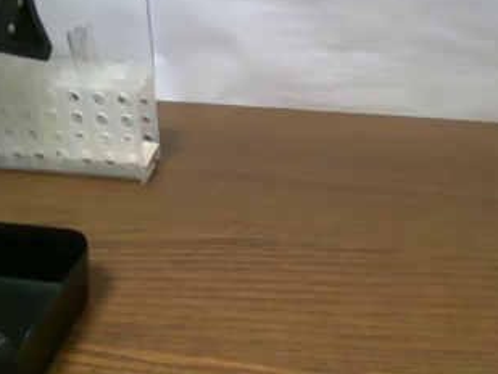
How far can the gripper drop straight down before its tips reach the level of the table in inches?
I'd estimate 6.7 inches.
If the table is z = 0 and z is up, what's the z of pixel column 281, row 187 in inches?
It's 0.0 inches up.
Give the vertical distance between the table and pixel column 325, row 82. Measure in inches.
It's 1.4 inches up.
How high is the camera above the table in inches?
It's 9.8 inches up.
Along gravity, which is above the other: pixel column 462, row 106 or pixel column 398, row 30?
It's pixel column 398, row 30.
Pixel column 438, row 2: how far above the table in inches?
Its height is 5.1 inches.
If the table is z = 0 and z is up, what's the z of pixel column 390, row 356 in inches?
It's 0.0 inches up.
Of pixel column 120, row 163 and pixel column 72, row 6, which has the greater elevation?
It's pixel column 72, row 6.
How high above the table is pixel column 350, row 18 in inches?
It's 4.3 inches up.
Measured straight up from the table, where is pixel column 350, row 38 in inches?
It's 3.4 inches up.
